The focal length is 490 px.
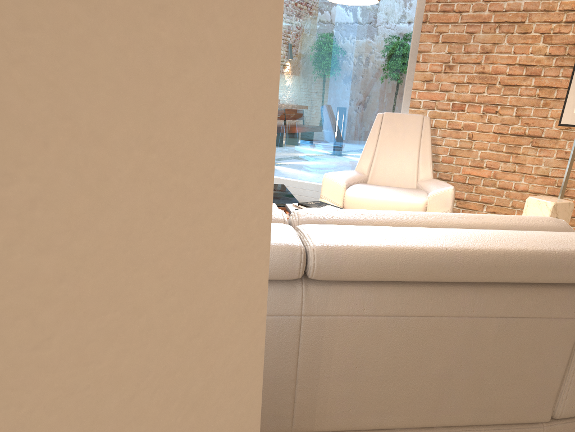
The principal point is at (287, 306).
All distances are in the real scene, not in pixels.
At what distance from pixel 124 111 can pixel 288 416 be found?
996 millimetres

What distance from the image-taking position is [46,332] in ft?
1.40

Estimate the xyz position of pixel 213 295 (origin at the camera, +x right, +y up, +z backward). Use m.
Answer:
(-0.09, 0.02, -0.62)

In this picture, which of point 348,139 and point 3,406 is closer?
point 3,406

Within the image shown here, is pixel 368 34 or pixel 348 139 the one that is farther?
pixel 348 139

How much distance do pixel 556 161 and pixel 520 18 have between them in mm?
1142

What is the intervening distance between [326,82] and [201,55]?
482 centimetres

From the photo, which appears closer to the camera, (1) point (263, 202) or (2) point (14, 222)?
(2) point (14, 222)

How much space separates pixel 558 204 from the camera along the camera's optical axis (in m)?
3.33

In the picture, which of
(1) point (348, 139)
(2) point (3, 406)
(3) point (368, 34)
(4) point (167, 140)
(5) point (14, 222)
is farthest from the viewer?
(1) point (348, 139)

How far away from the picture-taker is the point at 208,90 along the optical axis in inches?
20.5

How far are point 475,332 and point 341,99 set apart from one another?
4.14 m

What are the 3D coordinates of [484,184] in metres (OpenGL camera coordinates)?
(1.74, 1.08, -4.31)

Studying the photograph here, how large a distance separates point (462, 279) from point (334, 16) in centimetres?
434

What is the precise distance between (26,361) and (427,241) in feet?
3.28

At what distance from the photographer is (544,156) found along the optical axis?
401cm

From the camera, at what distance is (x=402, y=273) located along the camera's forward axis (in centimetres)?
118

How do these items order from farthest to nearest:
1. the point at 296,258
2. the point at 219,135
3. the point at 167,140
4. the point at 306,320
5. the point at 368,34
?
the point at 368,34, the point at 306,320, the point at 296,258, the point at 219,135, the point at 167,140

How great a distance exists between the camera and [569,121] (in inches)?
151

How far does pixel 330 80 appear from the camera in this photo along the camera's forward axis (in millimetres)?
4843

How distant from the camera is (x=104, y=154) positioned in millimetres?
431

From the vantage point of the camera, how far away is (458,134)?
4.30 m

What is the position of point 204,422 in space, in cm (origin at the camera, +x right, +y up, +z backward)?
(-12, -16, -68)
